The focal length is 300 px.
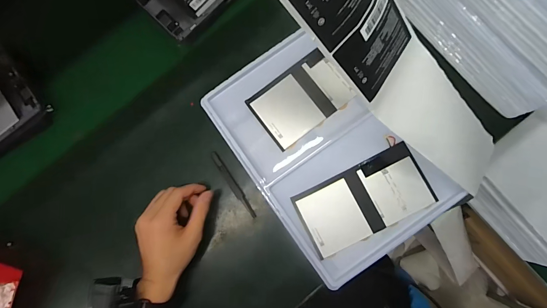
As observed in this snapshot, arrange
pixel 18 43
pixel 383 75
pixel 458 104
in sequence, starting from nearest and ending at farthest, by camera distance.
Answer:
1. pixel 383 75
2. pixel 458 104
3. pixel 18 43

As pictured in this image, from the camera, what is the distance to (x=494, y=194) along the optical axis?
0.55m

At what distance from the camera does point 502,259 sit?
0.83 meters

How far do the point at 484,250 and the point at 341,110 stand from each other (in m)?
0.75

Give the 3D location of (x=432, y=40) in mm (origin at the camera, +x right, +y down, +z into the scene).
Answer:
(239, -170, 448)

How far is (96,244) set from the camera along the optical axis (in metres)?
0.49

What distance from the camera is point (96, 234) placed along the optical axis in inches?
19.08

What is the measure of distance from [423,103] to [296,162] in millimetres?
174

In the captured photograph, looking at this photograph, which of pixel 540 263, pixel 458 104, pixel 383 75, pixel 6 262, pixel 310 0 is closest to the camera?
pixel 310 0

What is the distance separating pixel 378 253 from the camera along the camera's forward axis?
1.299 feet

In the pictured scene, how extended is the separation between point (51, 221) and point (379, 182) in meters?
0.50

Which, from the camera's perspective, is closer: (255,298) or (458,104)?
(458,104)

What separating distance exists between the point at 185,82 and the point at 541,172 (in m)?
0.61

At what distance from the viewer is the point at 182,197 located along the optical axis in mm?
395

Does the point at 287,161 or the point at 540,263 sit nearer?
the point at 287,161

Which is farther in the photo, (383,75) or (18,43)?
(18,43)

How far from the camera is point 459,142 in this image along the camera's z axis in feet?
1.25

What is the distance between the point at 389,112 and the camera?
0.33m

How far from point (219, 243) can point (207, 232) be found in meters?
0.02

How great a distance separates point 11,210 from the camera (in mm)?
465

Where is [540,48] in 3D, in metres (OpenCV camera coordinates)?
(0.290, -0.114, 0.325)

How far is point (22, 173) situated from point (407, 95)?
1.844 feet

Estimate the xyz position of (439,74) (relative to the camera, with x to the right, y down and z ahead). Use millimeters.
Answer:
(190, -91, 342)
